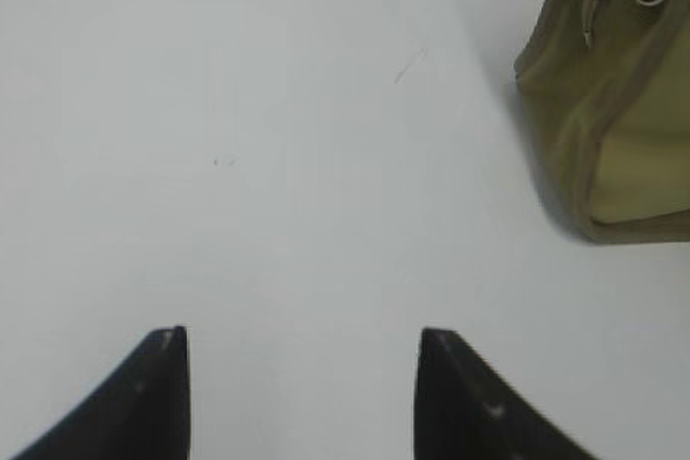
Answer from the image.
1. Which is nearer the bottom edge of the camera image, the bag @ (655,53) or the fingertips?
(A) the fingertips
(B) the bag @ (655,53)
A
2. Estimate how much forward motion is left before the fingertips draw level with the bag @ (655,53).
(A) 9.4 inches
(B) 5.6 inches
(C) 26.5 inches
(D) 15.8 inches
A
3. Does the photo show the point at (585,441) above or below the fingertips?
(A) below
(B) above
A
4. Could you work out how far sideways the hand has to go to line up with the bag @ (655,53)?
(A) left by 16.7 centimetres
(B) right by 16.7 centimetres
B
